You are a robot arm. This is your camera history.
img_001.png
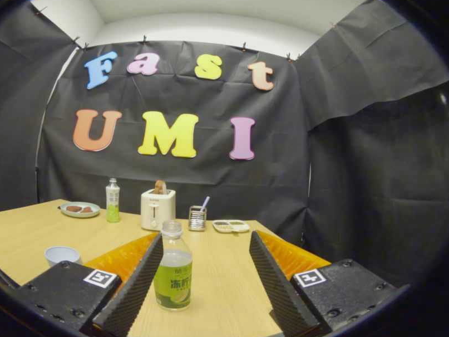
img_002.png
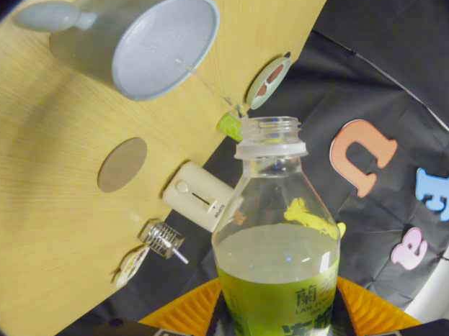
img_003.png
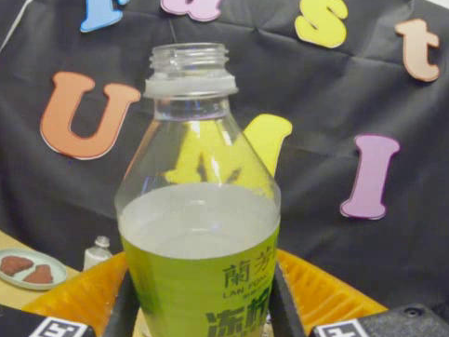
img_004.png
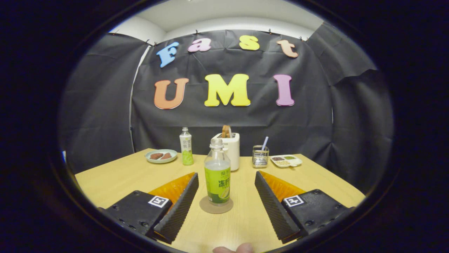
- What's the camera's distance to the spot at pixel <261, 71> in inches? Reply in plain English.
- 29.0 in from the camera.
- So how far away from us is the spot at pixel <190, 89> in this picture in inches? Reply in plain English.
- Roughly 30.8 in from the viewpoint.
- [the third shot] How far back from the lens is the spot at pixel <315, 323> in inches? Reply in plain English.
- The depth is 3.6 in.
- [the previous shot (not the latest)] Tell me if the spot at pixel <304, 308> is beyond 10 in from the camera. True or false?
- false
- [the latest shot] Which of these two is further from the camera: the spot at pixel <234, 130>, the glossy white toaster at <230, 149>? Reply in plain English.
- I think the spot at pixel <234, 130>.
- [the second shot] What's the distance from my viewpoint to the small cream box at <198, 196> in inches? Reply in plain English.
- Approximately 22.1 in.
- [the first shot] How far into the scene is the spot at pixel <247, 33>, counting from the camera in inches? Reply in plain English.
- It's roughly 45.4 in from the lens.
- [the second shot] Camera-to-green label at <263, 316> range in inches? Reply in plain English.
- I'd say 3.4 in.
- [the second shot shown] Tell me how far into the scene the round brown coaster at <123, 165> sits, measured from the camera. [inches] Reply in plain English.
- It's about 15.5 in away.
